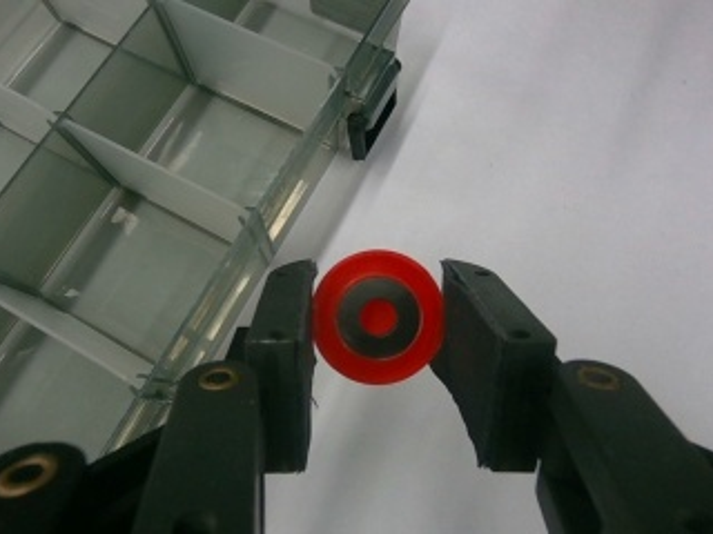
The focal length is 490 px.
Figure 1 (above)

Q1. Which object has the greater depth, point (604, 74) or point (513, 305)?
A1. point (604, 74)

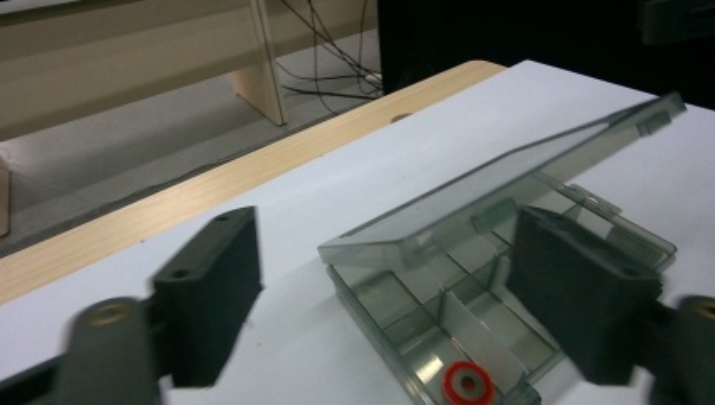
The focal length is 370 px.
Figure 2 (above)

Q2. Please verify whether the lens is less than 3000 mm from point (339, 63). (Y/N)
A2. Y

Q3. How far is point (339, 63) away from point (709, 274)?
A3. 2300 mm

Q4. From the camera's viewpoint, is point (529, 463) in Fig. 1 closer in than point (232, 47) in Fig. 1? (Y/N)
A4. Y

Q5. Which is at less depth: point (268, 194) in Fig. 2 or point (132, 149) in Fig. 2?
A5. point (268, 194) in Fig. 2

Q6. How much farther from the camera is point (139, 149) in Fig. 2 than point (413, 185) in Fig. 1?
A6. 1585 mm

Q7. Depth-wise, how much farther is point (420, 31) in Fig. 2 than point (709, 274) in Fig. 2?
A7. 1054 mm

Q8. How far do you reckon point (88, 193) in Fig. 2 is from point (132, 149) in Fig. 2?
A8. 336 mm

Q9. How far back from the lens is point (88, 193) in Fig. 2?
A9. 1506 mm

